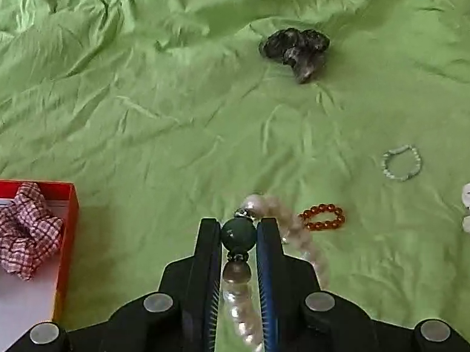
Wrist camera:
- Would lifting the red tray located at (63, 249) straight up in the picture leave it on the left side of the image?
- yes
- Which half, bottom or top, does the red tray located at (63, 249) occupy after the frame is given a three-quarter turn clockwise?
- bottom
